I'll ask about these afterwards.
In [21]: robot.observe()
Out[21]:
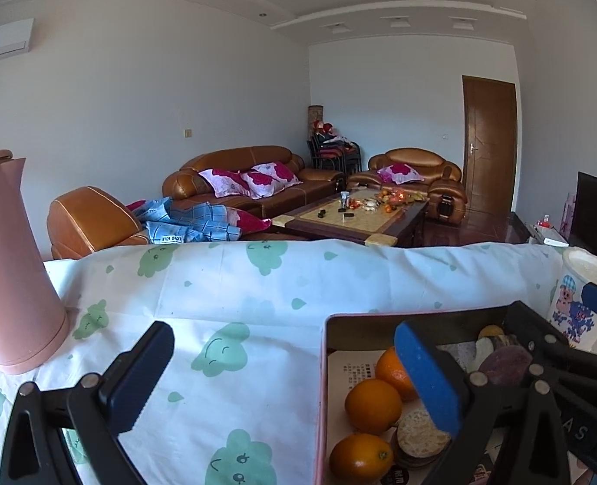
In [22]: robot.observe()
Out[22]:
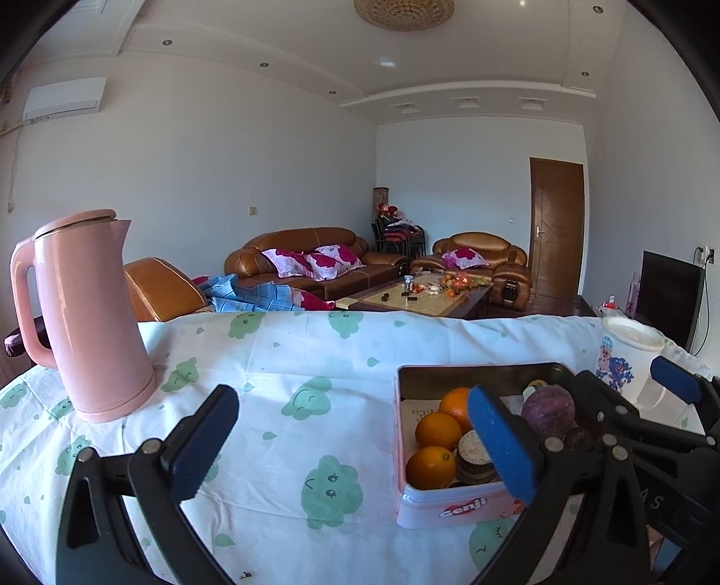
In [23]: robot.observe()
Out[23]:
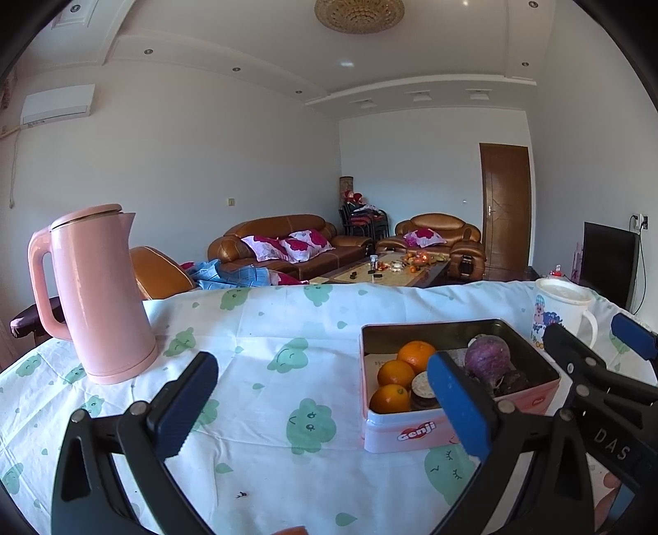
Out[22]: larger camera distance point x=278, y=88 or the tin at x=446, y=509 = point x=278, y=88
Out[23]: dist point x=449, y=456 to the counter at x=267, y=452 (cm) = 15
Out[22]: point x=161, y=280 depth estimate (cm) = 105
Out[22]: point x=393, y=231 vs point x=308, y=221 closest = point x=308, y=221
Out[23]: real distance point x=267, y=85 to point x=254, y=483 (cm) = 396
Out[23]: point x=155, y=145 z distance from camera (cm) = 184
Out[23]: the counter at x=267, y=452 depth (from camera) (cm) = 17
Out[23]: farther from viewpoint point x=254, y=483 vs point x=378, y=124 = point x=378, y=124
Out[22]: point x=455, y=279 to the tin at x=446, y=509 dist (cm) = 208
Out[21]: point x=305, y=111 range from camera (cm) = 418
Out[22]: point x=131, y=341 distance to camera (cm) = 25
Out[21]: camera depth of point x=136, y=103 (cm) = 193
